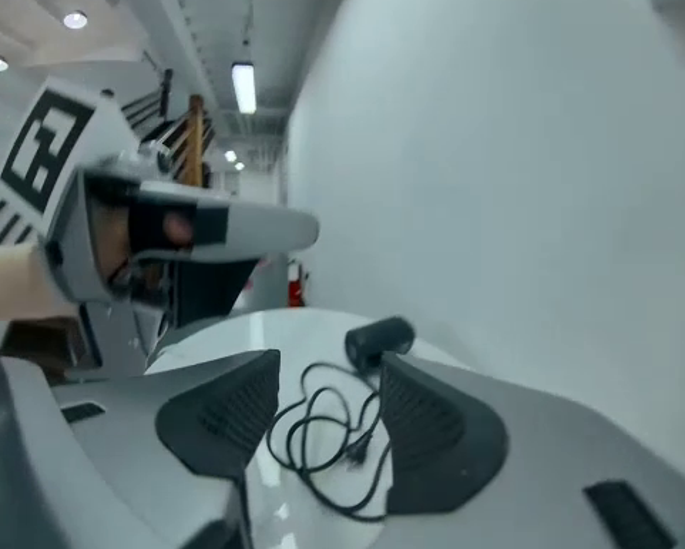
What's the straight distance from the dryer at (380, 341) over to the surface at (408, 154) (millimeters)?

~448 mm

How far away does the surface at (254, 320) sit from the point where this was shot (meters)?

~0.482 m

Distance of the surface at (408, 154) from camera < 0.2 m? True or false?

False

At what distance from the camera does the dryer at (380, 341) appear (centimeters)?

~33.8 cm

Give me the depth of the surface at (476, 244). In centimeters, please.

~35.1 cm

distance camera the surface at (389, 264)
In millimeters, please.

~636 mm

